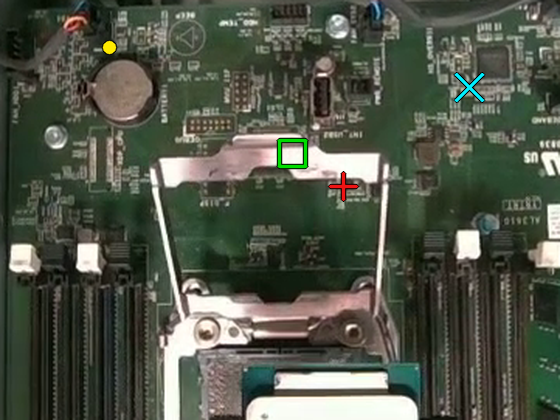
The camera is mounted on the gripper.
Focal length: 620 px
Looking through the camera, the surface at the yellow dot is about 208 mm away.
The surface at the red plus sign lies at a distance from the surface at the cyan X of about 54 mm.
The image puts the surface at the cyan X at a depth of 202 mm.
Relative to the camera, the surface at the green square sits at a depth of 202 mm.
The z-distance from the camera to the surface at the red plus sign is 202 mm.
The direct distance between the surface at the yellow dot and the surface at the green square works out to 72 mm.
